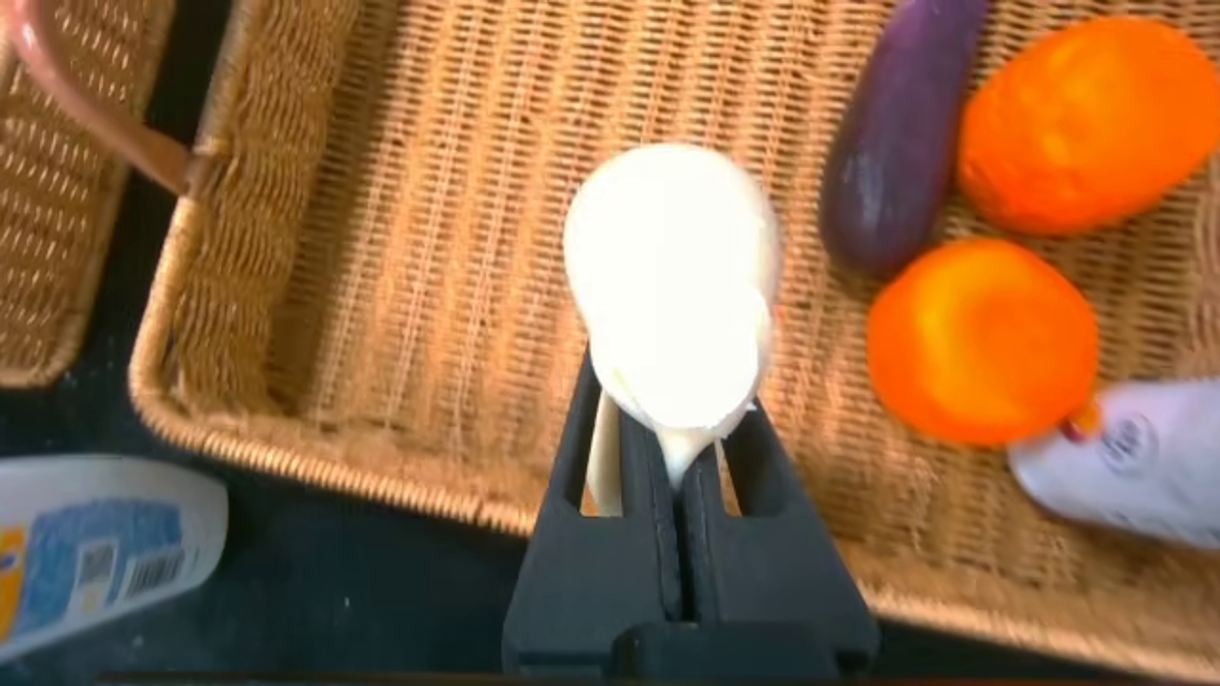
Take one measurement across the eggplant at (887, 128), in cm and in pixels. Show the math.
Physical size ≈ 4.0 cm
Edges: (845, 119), (953, 144)
Size in pixels = √((953 − 845)² + (144 − 119)²) = 111 px
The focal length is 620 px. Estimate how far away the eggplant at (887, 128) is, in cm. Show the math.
Depth = focal length × physical size / size in pixels = 620 × 4.0 / 111 = 22.3 cm
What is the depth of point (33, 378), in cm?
28.0
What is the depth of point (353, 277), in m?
0.278
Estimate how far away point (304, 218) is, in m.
0.280
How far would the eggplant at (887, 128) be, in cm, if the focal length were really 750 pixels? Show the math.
Depth = focal length × physical size / size in pixels = 750 × 4.0 / 111 = 27.0 cm
